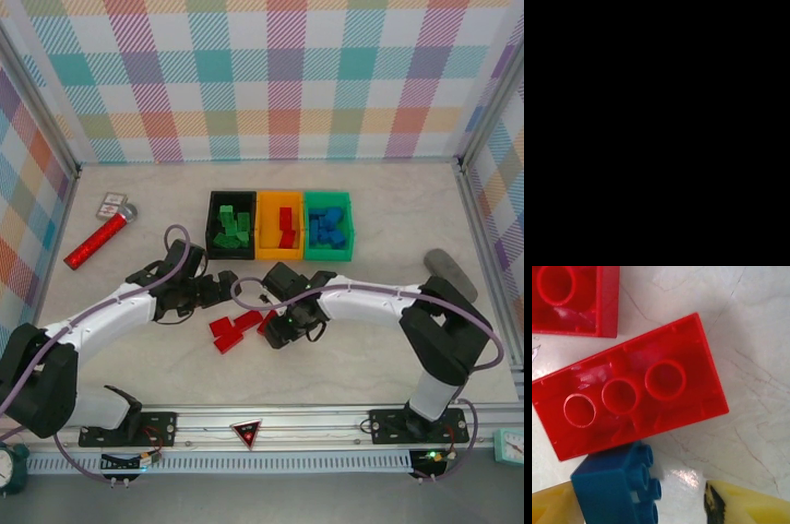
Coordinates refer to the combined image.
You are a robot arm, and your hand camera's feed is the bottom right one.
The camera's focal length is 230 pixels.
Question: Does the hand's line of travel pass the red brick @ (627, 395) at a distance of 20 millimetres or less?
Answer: No.

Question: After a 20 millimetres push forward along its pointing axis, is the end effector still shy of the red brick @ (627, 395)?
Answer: No.

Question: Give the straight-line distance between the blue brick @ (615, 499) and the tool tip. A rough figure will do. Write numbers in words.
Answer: Nineteen millimetres.

